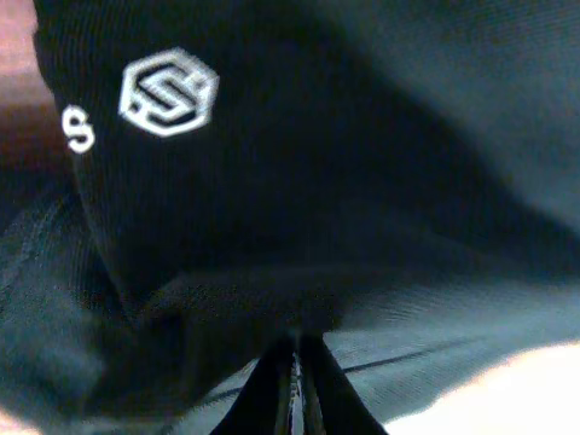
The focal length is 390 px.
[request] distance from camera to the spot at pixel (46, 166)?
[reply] I'd estimate 0.124 m.
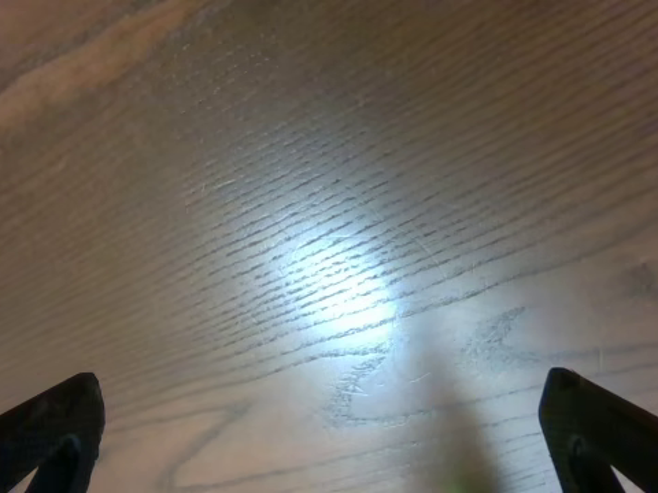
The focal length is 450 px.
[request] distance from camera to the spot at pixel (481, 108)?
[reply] I'd estimate 0.181 m.
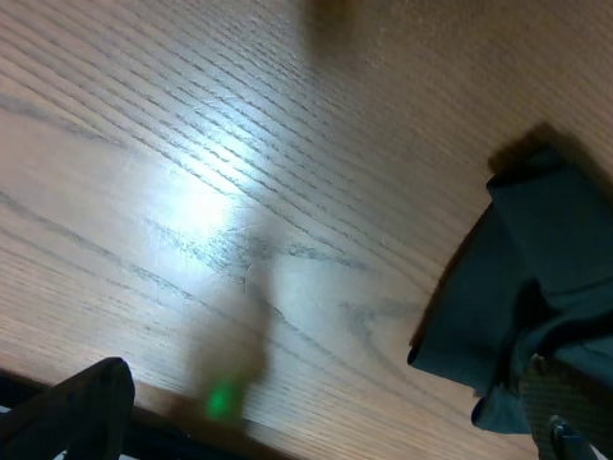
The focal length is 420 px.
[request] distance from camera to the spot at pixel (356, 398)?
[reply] I'd estimate 0.297 m.
